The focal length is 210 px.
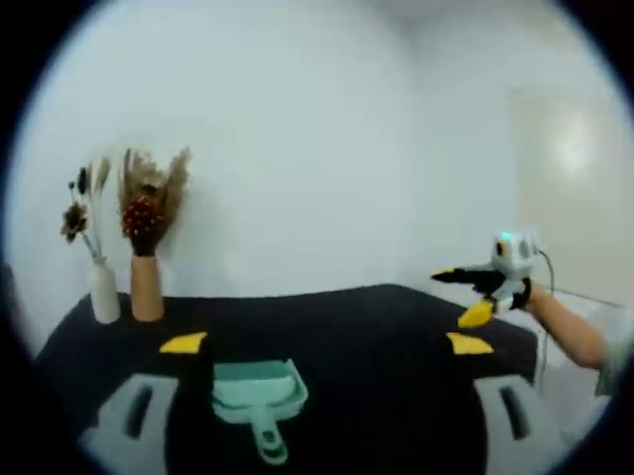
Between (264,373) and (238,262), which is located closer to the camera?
(264,373)

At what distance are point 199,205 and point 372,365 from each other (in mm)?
539

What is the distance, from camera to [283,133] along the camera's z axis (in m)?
0.550

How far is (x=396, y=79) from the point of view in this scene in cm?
77.7

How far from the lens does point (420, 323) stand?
50.7 cm

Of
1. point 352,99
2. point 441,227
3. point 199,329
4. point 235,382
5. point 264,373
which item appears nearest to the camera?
point 235,382

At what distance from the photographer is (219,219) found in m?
0.496

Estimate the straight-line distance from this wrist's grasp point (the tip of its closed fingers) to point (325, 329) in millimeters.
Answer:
360

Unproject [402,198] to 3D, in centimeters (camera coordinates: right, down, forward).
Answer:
(33.9, -18.8, 88.0)

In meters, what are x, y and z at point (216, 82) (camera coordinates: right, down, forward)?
(-0.317, -0.452, 0.403)

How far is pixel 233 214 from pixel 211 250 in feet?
0.379

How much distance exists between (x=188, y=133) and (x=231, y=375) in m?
0.558

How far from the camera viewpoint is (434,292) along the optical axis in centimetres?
75.3

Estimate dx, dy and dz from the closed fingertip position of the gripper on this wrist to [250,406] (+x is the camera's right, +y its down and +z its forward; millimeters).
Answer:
(-88, 144, 49)

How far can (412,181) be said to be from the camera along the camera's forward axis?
0.870 m

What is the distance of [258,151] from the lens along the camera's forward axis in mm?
522

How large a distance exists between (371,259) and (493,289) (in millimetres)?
576

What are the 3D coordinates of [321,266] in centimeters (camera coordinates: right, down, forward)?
(-1.9, 8.9, 69.6)

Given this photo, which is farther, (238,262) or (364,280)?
(364,280)

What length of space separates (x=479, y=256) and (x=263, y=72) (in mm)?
958

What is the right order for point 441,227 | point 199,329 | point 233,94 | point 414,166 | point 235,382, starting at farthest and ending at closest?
point 414,166 → point 441,227 → point 233,94 → point 199,329 → point 235,382

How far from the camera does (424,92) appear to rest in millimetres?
777

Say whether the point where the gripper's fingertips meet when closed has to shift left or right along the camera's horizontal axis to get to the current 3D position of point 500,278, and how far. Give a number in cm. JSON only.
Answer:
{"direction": "right", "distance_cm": 29.1}

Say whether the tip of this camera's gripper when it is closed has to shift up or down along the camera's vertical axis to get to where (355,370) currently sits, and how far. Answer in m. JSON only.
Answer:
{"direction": "down", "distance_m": 0.175}

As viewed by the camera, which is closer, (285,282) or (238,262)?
(238,262)

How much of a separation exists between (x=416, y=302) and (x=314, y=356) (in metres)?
0.482

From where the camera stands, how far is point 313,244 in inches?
26.22
